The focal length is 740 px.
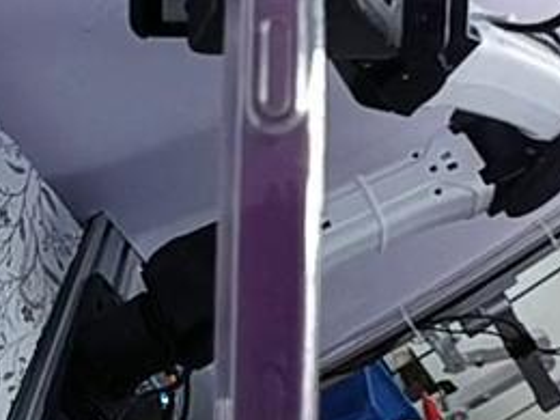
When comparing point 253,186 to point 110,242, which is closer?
point 253,186

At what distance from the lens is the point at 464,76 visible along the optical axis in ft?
1.27

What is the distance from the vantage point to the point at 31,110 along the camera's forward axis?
68.5 cm

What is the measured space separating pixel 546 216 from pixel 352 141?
24.7 centimetres

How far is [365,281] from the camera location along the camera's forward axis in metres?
0.80

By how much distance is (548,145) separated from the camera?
0.50 metres

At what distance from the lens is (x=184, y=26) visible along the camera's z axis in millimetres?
214

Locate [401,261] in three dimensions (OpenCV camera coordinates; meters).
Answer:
(0.132, 0.057, 0.792)

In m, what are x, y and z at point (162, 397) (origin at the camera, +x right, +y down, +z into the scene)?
(-0.101, 0.164, 0.623)

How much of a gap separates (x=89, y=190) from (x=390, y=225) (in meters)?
0.34

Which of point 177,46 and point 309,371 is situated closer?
point 309,371

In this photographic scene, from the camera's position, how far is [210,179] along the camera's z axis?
73.2 centimetres

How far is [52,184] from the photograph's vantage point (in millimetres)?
716

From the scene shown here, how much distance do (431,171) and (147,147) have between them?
303 millimetres

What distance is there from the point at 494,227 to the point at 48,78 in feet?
1.62

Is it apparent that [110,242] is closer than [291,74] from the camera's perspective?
No

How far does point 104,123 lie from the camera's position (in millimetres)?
698

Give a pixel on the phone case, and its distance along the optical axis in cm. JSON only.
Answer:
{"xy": [274, 263], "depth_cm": 7.4}
